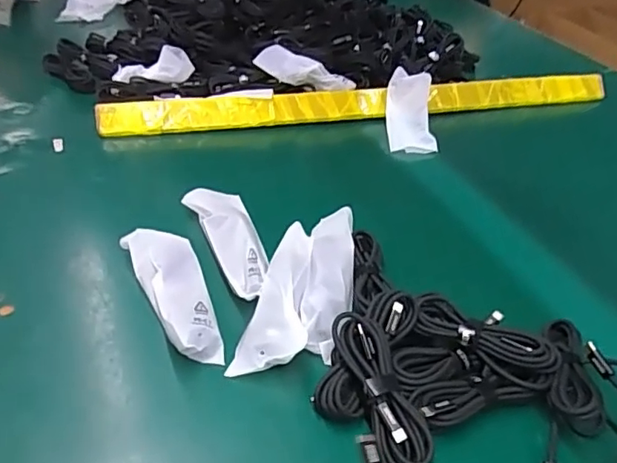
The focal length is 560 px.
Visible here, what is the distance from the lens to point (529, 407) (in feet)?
1.317

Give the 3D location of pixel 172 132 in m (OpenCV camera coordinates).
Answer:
(-0.171, -0.124, 0.696)

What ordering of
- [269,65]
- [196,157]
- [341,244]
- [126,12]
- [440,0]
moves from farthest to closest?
[440,0] → [126,12] → [269,65] → [196,157] → [341,244]

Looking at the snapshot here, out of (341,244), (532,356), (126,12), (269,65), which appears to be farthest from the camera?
(126,12)

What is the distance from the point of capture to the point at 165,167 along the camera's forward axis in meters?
0.669

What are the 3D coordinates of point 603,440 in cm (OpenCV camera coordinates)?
(20.9, 14.8, 39.3)

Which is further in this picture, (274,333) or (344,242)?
(344,242)

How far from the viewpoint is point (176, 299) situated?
0.438 m

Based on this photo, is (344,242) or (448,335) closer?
(448,335)

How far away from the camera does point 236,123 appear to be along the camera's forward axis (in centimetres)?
71.7

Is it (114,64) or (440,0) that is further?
(440,0)

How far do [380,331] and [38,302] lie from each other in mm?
283

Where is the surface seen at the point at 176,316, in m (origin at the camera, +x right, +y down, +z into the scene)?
(-0.098, 0.063, 0.412)

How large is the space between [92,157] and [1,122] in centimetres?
14.2

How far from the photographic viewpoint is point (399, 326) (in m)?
0.422

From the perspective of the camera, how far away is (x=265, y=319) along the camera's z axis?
43.2cm

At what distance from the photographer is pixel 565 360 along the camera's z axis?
0.420m

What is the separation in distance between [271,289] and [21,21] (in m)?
0.882

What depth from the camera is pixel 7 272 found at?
0.480 metres

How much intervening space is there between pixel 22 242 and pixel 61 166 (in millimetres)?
139

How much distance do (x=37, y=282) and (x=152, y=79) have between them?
38.9 cm

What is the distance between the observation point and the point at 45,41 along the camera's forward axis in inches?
39.19

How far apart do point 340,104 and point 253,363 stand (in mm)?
445
